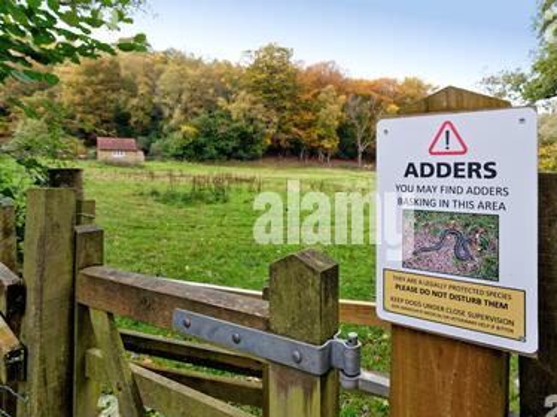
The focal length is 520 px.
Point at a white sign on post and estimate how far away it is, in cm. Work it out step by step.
Location: (460, 225)
Edge pixels: (452, 115), (469, 341)
Size in the image = √((469 − 452)² + (341 − 115)²) = 227 px
Real size ≈ 42.0 cm
Depth = focal length × real size / size in the image = 520 × 42.0 / 227 = 96.2 cm
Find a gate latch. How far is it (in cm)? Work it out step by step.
Location: (276, 346)
Edge pixels: (173, 322), (359, 365)
Size in the image = √((359 − 173)² + (365 − 322)²) = 191 px
Real size ≈ 37.9 cm
Depth = focal length × real size / size in the image = 520 × 37.9 / 191 = 103.2 cm
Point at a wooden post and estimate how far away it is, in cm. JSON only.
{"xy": [444, 365], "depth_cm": 99.6}
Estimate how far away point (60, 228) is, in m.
1.40
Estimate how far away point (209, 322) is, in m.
1.13
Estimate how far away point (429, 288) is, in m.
1.01
